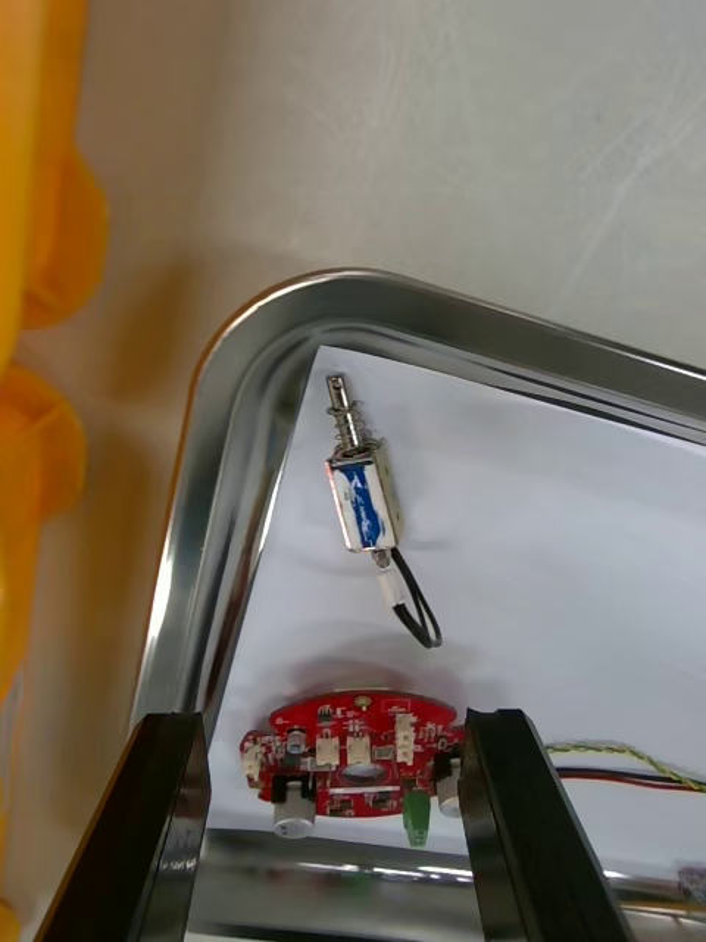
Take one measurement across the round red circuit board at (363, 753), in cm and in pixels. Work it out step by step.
Physical span ≈ 7.8 cm
Opposite edges: (241, 753), (453, 753)
Span in pixels = 453 - 241 = 212 px
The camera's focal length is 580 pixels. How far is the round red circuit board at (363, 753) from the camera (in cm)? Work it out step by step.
Depth = focal length * physical span / span in pixels = 580 * 7.8 / 212 = 21.3 cm
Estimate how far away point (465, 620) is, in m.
0.203
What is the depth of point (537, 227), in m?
0.153
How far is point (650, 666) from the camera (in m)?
0.217
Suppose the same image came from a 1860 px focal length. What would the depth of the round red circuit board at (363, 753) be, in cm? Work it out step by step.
Depth = focal length * physical span / span in pixels = 1860 * 7.8 / 212 = 68.4 cm
